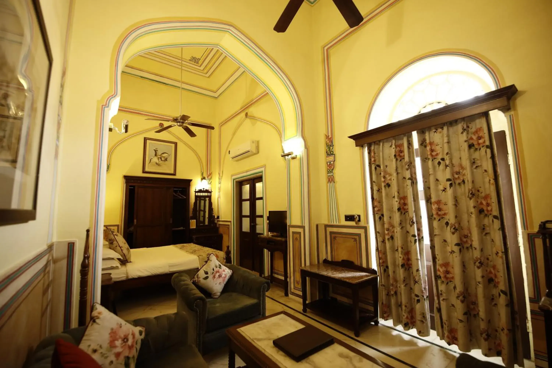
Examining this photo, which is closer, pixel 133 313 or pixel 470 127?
pixel 470 127

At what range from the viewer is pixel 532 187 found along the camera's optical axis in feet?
6.78

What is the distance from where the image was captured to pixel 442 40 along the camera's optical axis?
2.67 metres

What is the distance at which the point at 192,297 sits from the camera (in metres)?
2.16

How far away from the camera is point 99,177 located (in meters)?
2.20

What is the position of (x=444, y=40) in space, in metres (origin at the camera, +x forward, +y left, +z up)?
(2.66, -1.78, 1.52)

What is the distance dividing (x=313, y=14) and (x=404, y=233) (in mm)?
3789

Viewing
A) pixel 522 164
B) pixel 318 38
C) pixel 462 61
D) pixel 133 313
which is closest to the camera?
pixel 522 164

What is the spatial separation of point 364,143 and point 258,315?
2.38 metres

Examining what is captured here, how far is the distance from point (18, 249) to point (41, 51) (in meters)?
0.95

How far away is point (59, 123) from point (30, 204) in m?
1.04

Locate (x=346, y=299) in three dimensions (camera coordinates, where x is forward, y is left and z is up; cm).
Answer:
(342, -96, -157)

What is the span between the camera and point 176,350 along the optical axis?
1.71 m

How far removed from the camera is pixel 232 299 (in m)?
2.62

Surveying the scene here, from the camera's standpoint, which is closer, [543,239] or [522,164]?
[543,239]

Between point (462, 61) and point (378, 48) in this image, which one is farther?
point (378, 48)

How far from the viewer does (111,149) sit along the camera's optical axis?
5562mm

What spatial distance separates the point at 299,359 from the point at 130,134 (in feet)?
19.7

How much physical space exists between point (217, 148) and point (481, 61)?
5.76 meters

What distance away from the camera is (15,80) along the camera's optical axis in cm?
92

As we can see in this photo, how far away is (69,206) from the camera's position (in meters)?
2.04

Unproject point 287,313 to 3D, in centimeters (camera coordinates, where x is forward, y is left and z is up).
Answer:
(212, -10, -109)

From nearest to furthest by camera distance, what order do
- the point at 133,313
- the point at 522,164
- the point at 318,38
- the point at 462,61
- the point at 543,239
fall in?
the point at 543,239 → the point at 522,164 → the point at 462,61 → the point at 133,313 → the point at 318,38
